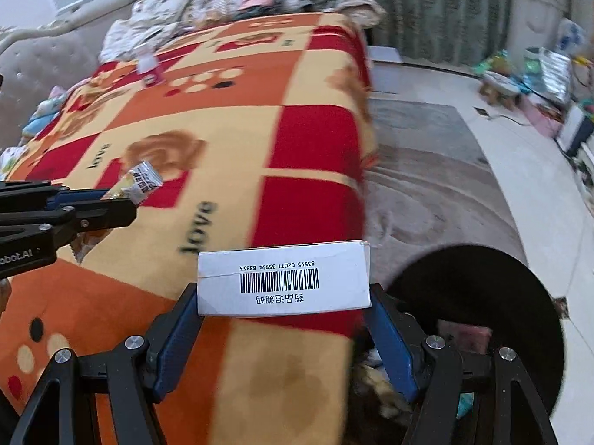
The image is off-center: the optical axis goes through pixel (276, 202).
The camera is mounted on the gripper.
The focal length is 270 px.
Prompt: With axes x right, y down, z forward, give the vector in centimetres that goes from the camera to the bottle.
Response: -27.7, -32.0, 46.1

